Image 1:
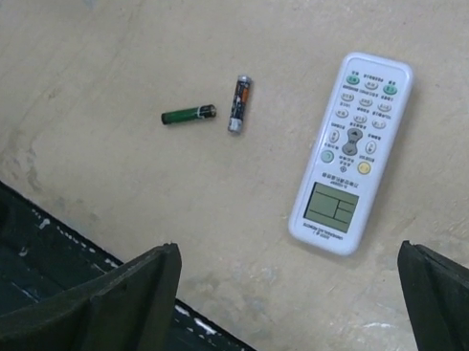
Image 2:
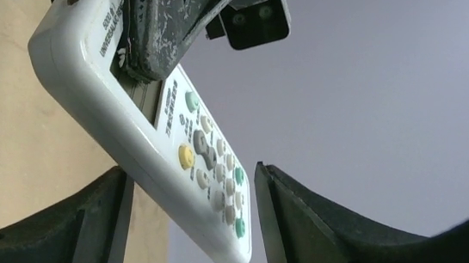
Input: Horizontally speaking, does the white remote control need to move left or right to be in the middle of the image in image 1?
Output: Left
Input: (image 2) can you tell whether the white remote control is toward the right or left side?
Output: Left
